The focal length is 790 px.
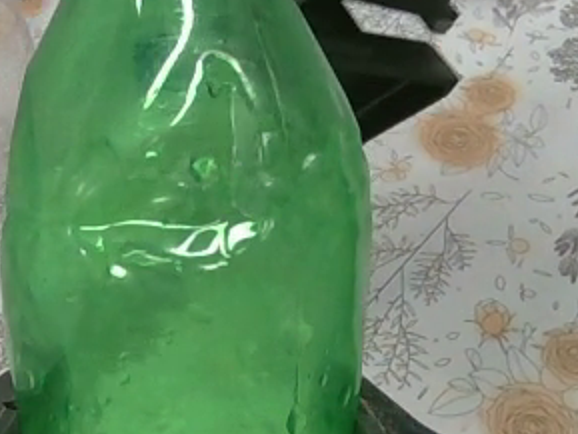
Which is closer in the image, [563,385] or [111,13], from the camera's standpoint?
[111,13]

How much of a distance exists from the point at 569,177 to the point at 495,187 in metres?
0.04

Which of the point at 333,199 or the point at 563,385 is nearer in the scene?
the point at 333,199

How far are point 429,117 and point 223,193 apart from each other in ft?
1.26

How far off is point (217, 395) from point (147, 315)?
0.01 meters

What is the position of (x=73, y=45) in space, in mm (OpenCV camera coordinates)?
(-28, -22, 101)

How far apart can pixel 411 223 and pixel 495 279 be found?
0.168ft

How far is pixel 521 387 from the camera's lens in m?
0.36

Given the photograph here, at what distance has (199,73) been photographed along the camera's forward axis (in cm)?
9.9

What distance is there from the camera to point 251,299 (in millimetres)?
98

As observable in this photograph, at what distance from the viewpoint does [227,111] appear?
0.323ft

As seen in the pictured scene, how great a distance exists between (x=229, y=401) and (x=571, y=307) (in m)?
0.32

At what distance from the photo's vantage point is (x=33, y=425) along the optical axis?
0.10 m

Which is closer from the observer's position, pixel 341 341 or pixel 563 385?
pixel 341 341

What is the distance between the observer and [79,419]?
0.321 ft

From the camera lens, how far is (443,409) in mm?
356

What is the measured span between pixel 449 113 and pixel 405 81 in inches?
6.74

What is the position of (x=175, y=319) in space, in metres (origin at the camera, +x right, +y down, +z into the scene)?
(-0.014, 0.013, 0.096)

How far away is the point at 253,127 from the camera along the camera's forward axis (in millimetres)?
99

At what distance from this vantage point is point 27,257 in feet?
0.32

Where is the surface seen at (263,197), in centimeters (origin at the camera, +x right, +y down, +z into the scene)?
(-0.3, -0.2, 9.8)
